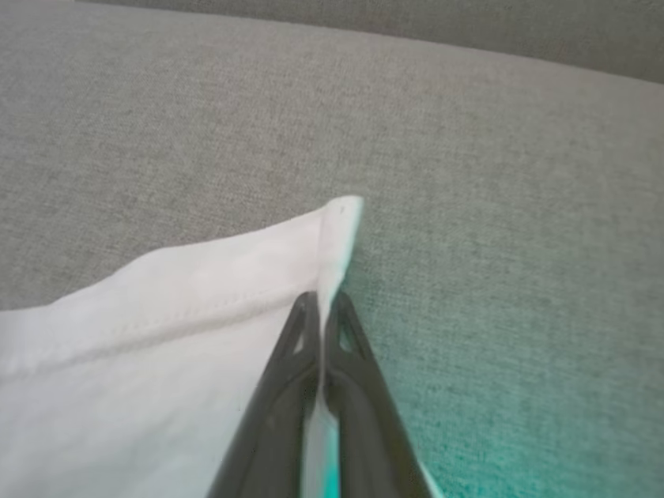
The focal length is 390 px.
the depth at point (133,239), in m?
The depth is 0.107 m.
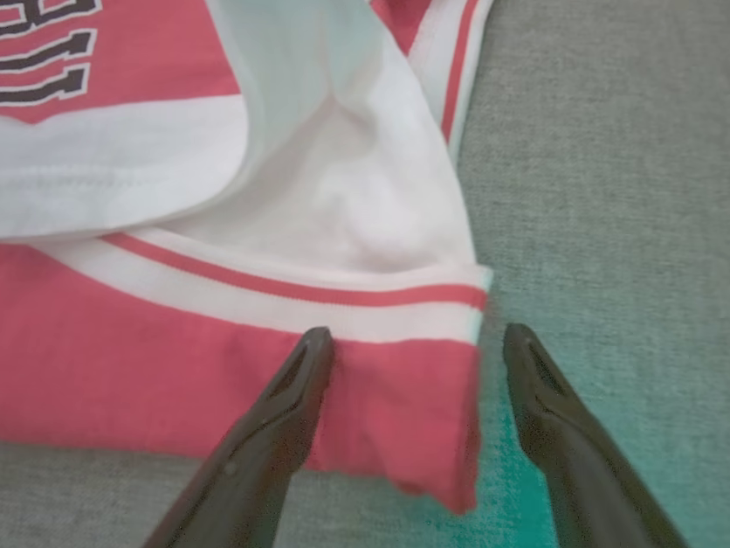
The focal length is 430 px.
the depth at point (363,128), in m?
The depth is 0.116 m.
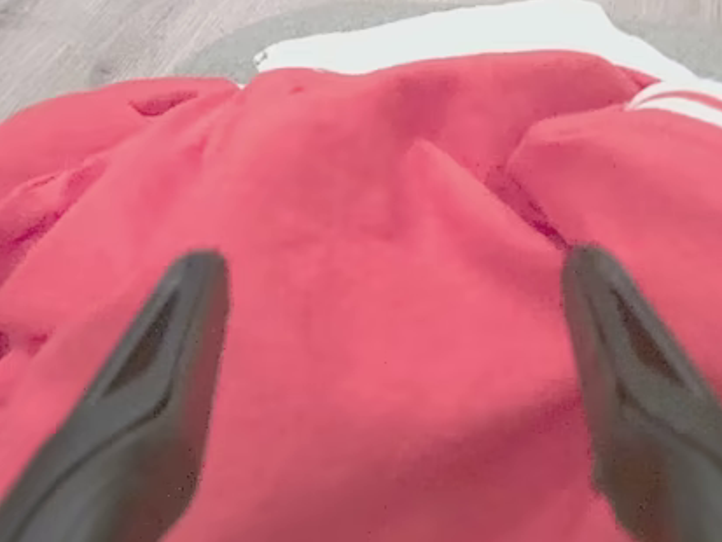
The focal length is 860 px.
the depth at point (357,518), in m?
The depth is 0.123 m.
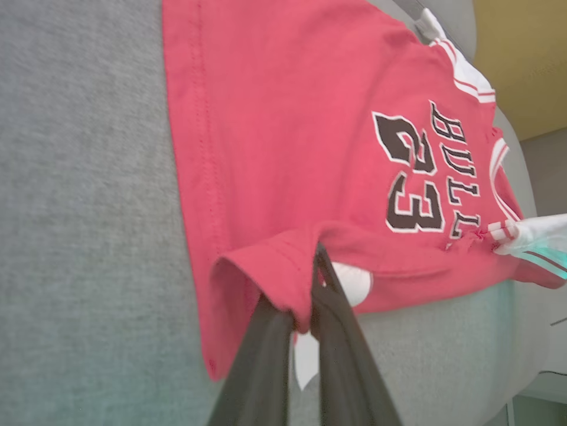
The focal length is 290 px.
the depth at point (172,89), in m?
The depth is 0.134 m.
